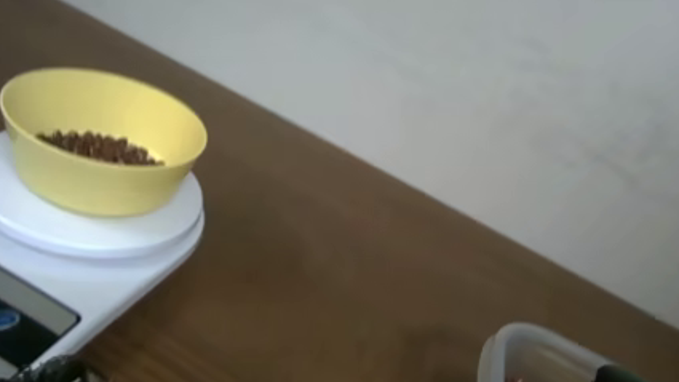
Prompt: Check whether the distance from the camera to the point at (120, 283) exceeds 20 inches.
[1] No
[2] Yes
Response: 1

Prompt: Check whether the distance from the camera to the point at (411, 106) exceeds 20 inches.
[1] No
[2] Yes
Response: 2

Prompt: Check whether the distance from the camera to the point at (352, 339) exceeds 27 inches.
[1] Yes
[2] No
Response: 2

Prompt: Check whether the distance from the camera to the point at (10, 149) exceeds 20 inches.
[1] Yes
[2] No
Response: 2

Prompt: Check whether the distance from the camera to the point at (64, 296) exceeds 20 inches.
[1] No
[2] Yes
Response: 1

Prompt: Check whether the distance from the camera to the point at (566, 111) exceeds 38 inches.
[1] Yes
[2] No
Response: 2

